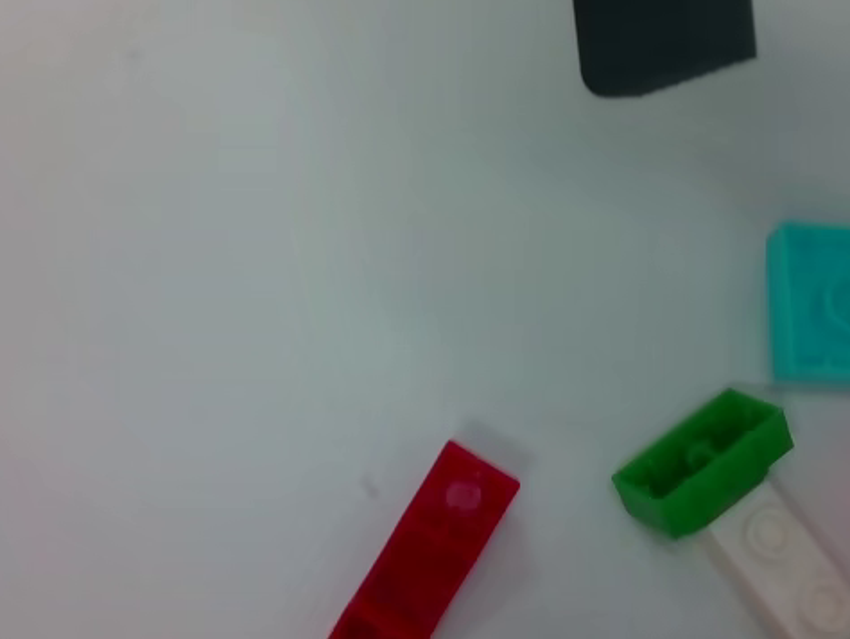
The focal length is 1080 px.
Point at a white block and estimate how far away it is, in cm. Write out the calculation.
Pixel: (788, 575)
Edges: (752, 604), (822, 548)
Size in pixels = sqrt((822 - 752)^2 + (604 - 548)^2) = 90 px
Physical size: about 1.7 cm
Depth = focal length * physical size / size in pixels = 1080 * 1.7 / 90 = 20.4 cm
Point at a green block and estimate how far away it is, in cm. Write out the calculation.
Pixel: (703, 460)
Edges: (636, 516), (779, 408)
Size in pixels = sqrt((779 - 636)^2 + (516 - 408)^2) = 179 px
Physical size: about 3.4 cm
Depth = focal length * physical size / size in pixels = 1080 * 3.4 / 179 = 20.5 cm
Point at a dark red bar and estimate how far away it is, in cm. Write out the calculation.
Pixel: (413, 582)
Edges: (374, 561), (448, 605)
Size in pixels = sqrt((448 - 374)^2 + (605 - 561)^2) = 86 px
Physical size: about 1.5 cm
Depth = focal length * physical size / size in pixels = 1080 * 1.5 / 86 = 18.8 cm
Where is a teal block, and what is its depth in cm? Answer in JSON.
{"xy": [847, 304], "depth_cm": 22.2}
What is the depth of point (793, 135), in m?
0.245
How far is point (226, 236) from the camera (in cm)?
21.4
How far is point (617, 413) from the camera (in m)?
0.217
